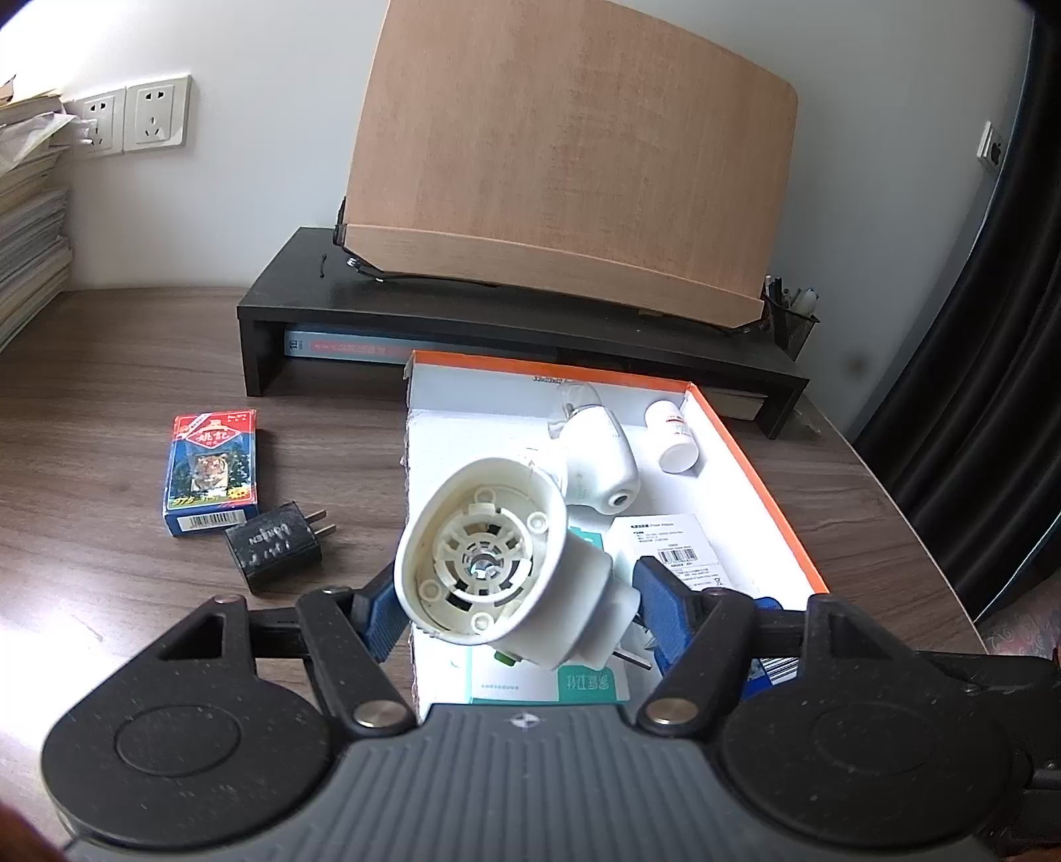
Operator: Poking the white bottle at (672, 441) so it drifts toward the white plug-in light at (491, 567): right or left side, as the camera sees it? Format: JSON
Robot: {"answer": "right"}
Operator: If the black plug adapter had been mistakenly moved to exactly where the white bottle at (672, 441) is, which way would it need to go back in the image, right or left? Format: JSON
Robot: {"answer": "left"}
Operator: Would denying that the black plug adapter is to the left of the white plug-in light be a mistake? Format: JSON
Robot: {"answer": "yes"}
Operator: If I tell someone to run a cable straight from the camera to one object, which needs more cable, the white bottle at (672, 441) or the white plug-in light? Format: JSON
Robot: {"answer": "the white bottle"}
